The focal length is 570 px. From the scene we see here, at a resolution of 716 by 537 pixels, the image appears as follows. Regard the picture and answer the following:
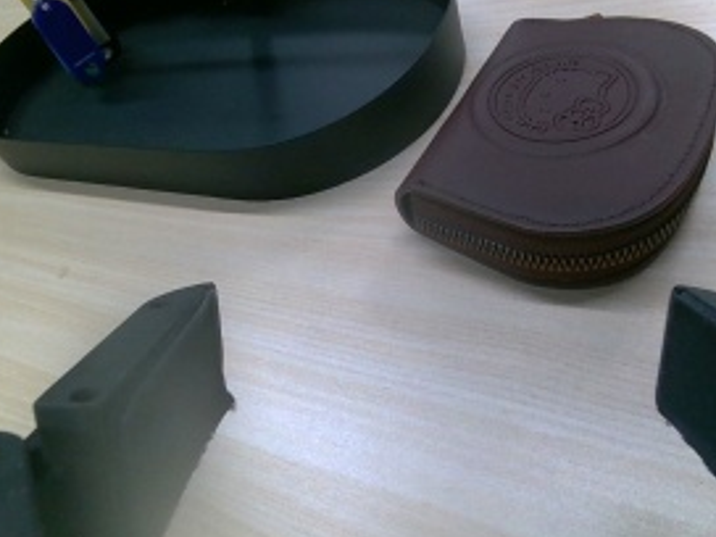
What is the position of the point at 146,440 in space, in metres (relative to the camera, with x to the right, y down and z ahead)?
(-0.026, 0.022, 0.072)

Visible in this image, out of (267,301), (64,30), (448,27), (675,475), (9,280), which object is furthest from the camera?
(64,30)

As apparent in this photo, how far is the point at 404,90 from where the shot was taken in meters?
0.222

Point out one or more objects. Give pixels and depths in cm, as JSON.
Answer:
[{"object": "pouch", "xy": [577, 132], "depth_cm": 17.7}, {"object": "tray", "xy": [227, 164], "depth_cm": 23.4}]

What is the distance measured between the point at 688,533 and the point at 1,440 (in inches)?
5.51

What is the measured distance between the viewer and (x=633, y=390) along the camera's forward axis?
0.497 ft

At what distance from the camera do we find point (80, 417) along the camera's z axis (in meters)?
0.064

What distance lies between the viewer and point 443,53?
0.770ft

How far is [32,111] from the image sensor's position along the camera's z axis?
1.203 ft

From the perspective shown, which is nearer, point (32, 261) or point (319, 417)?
point (319, 417)

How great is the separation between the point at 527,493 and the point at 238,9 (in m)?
0.323

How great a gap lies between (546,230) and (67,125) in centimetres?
29.7

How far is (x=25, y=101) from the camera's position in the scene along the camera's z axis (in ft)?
1.230

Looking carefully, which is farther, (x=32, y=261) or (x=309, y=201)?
(x=32, y=261)

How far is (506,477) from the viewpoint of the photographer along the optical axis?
0.149m

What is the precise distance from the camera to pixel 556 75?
7.73 inches

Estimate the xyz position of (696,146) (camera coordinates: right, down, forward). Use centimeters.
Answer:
(9.9, -3.6, 16.2)

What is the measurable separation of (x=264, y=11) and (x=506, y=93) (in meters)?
0.201
